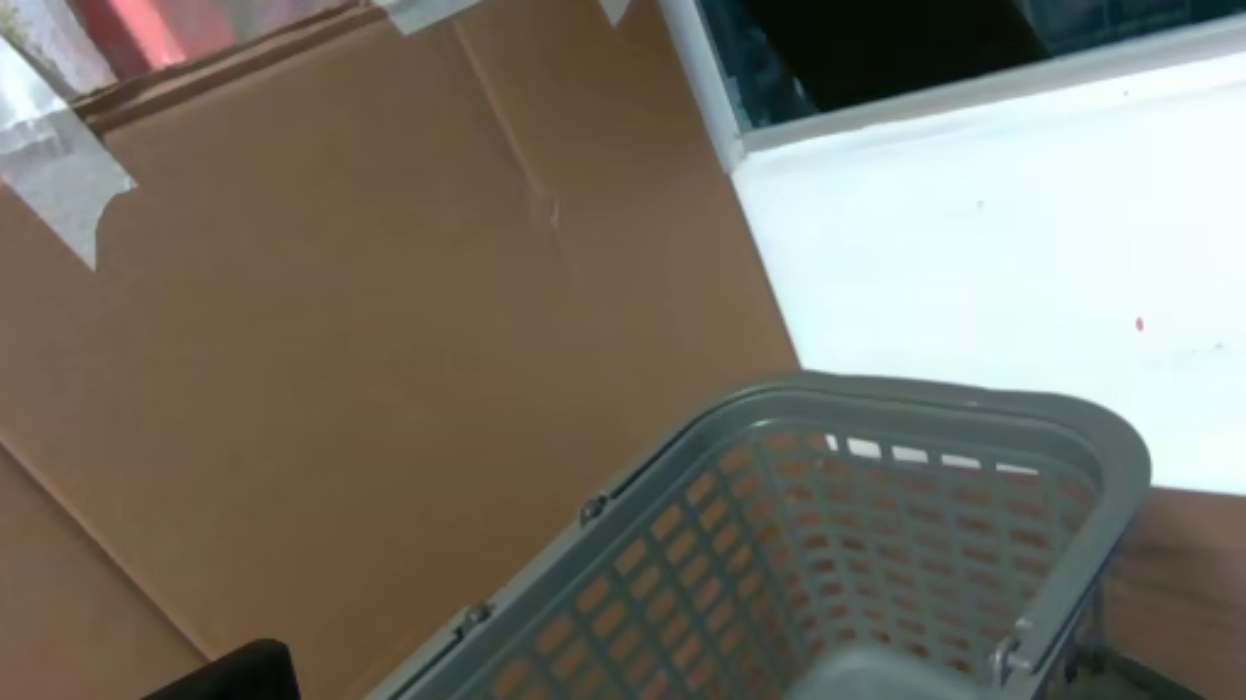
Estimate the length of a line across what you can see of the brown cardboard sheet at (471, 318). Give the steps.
Physical size ~ 60.6 cm
Opposite edges: (40, 480), (743, 216)
Apparent size = sqrt((743 - 40)**2 + (480 - 216)**2) = 751 px
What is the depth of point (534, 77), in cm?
62.7
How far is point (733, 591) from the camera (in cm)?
58.2
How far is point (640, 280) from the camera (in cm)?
71.6
